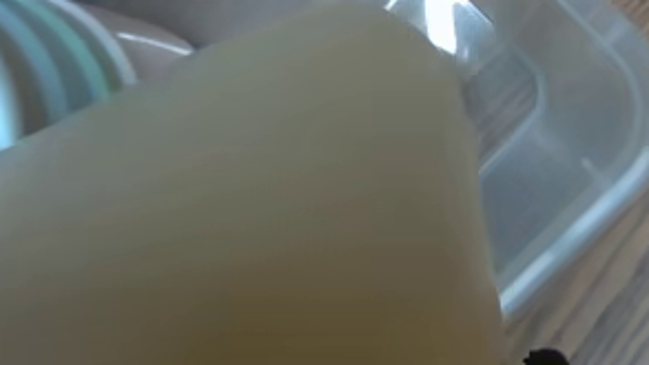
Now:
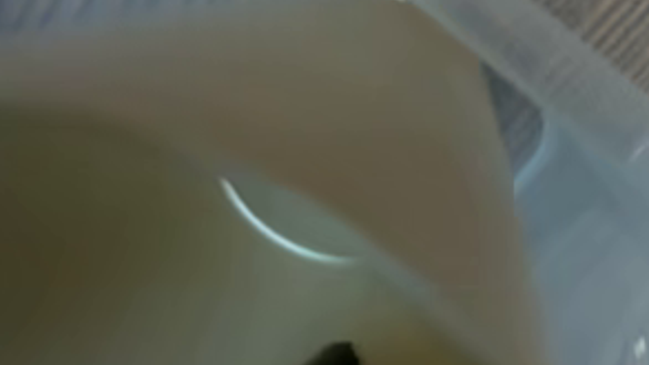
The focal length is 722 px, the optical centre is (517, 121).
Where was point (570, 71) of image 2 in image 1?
[560, 63]
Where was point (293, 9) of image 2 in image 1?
[368, 1]
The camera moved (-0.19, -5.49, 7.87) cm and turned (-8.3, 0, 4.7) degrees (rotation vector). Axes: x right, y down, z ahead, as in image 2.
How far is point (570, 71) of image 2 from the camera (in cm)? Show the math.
Same point in image 1: (560, 63)
Lens distortion: small
With the camera's turn undone = (560, 63) rotated by (8.3, 0, -4.7) degrees = (552, -48)
Parallax in y = -48 − 71 = -119 px
Pixels from centre = -48 − 121 = -169 px
Depth = (focal length × move down − pixels from centre × move ahead) ÷ parallax = (722 × (-5.49) − (-169) × 7.87) ÷ (-119) = (-3963.78 − (-1330.03)) ÷ (-119) = -2633.75 ÷ (-119) = 22.1 cm
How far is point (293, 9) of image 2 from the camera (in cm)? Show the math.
Same point in image 1: (368, 1)
Lens distortion: small
With the camera's turn undone = (368, 1) rotated by (8.3, 0, -4.7) degrees = (349, -97)
Parallax in y = -97 − 9 = -106 px
Pixels from centre = -97 − 121 = -218 px
Depth = (focal length × move down − pixels from centre × move ahead) ÷ parallax = (722 × (-5.49) − (-218) × 7.87) ÷ (-106) = (-3963.78 − (-1715.66)) ÷ (-106) = -2248.12 ÷ (-106) = 21.2 cm
